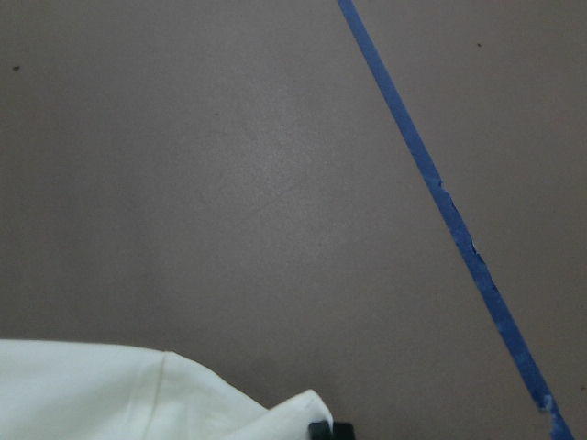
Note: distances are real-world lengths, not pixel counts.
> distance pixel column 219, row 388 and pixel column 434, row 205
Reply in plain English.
Around 14.8cm, point to point.
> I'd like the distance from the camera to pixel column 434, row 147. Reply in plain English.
Close to 25.4cm.
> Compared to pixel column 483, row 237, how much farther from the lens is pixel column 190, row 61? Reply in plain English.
3.6cm behind.
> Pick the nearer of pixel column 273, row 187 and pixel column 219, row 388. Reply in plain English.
Should be pixel column 219, row 388.
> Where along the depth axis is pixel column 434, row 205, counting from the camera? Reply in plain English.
Depth: 23.9cm.
